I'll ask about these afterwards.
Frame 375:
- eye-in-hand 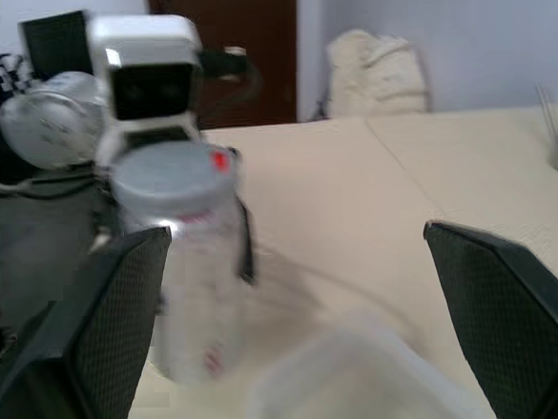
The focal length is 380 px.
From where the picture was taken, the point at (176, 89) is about 19 centimeters away.
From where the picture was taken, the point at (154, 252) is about 9 centimeters away.
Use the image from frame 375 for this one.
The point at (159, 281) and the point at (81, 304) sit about 3 centimeters from each other.
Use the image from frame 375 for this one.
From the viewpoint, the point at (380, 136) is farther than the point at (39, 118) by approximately 40 centimeters.
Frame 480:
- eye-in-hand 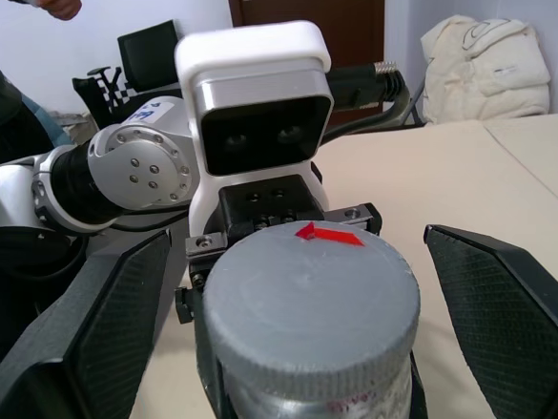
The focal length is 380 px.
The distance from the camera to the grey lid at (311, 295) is 8 centimeters.
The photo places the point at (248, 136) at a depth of 12 centimeters.
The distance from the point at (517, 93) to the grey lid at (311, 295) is 121 centimeters.
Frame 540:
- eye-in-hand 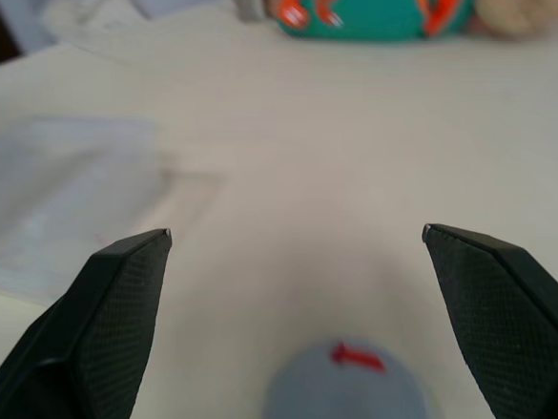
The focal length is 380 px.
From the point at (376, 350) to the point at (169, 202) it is 16 centimeters.
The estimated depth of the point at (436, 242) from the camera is 10 centimeters.
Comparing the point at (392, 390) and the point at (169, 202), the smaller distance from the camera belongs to the point at (392, 390).
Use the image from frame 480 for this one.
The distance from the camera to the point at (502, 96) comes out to 104 centimeters.
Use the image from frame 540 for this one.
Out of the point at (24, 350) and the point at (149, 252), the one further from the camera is the point at (149, 252).
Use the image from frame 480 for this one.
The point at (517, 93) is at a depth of 104 centimeters.
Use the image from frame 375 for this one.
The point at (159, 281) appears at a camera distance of 10 centimeters.
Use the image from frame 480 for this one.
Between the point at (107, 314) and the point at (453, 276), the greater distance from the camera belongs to the point at (453, 276).
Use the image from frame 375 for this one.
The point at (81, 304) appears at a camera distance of 6 centimeters.
